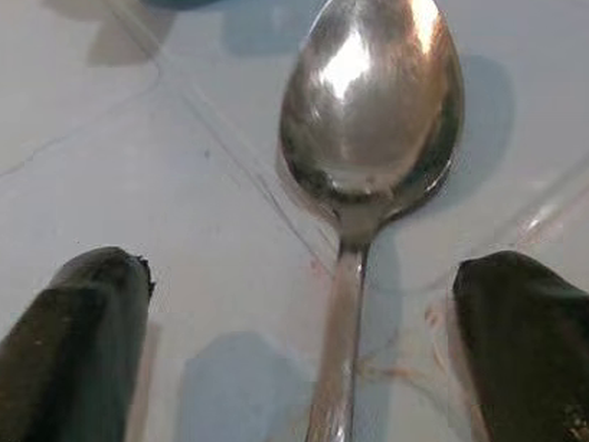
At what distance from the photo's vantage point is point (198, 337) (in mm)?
111

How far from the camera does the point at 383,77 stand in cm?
12.9

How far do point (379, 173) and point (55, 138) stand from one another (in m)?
0.10

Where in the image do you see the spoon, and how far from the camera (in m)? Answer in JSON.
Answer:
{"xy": [365, 156], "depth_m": 0.124}

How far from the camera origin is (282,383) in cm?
10.2

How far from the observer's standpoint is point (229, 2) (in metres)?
0.20

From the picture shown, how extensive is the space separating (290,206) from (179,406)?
0.05m

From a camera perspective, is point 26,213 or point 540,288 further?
point 26,213

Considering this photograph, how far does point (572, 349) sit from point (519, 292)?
0.02m

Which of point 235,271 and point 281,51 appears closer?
point 235,271

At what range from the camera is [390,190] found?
122 mm

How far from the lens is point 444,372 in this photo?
0.330 ft

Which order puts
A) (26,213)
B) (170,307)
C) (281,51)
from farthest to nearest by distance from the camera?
(281,51)
(26,213)
(170,307)

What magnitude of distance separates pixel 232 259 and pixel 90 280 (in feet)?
0.14

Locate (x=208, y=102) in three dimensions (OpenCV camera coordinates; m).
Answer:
(-0.024, -0.033, 0.164)

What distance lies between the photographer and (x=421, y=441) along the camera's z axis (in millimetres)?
93

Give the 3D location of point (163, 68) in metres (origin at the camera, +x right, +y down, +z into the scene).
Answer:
(-0.041, -0.048, 0.181)

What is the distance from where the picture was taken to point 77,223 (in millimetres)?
138
